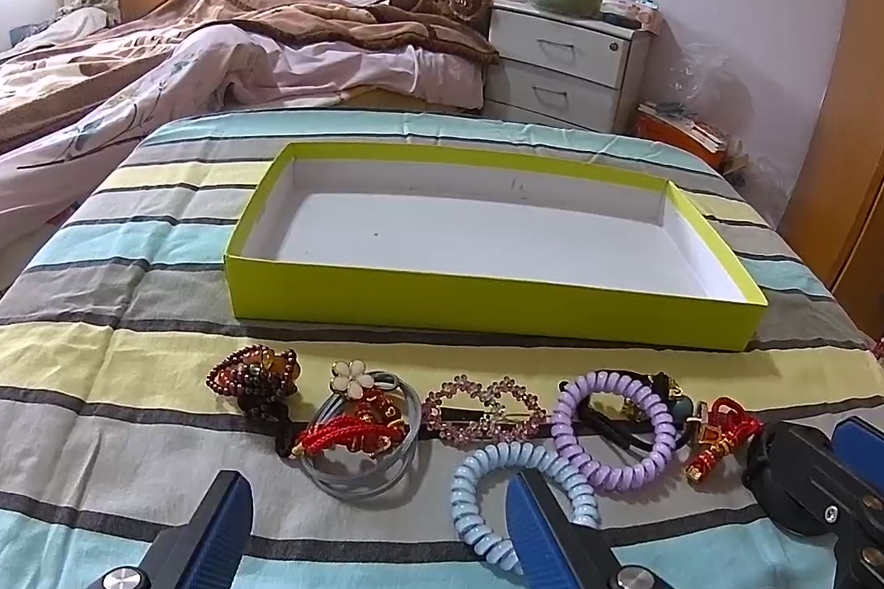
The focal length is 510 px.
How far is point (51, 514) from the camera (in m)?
0.151
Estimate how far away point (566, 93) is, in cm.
116.3
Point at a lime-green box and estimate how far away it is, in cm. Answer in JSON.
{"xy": [349, 233], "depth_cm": 28.8}
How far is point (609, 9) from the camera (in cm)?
104.4
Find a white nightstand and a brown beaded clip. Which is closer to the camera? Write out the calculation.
White nightstand: pixel (564, 73), depth ≈ 113.1 cm
Brown beaded clip: pixel (491, 426), depth ≈ 18.7 cm
Depths: 18.7 < 113.1
Answer: brown beaded clip
